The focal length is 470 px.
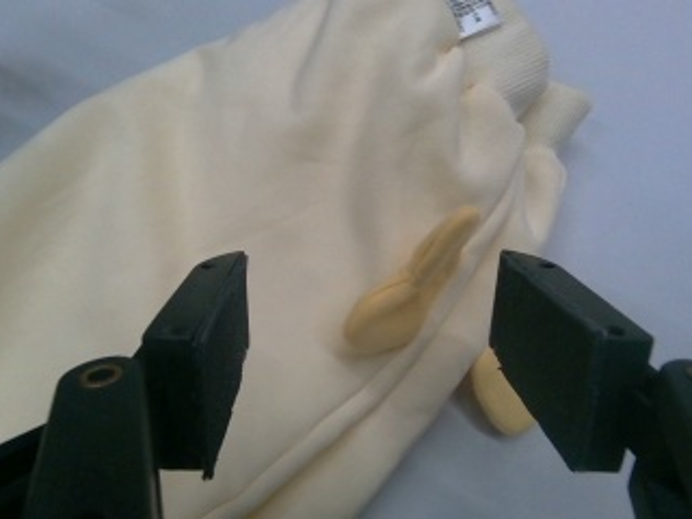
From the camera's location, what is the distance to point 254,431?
0.13m

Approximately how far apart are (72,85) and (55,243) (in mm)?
116

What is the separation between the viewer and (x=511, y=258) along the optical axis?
93 mm

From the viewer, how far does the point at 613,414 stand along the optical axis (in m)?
0.07

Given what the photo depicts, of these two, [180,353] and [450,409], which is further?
[450,409]

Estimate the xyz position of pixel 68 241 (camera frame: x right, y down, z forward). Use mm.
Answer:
(-89, -6, 147)

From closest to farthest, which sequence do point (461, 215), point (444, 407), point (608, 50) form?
point (461, 215)
point (444, 407)
point (608, 50)

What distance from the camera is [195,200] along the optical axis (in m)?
0.15

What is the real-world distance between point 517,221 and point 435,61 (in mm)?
56

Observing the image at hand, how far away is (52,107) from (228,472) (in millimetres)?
190

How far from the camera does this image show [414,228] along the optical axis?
0.471 feet

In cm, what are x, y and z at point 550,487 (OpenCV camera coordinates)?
(5.6, 6.3, 13.1)

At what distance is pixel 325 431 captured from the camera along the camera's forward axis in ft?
0.43

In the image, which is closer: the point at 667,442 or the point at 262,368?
the point at 667,442

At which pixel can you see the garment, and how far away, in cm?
[195,217], 15.0 cm

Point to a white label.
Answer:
[474, 14]

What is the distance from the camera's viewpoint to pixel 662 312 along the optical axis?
152 mm

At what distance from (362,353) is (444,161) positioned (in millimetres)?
62

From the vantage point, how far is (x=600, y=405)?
0.07 meters
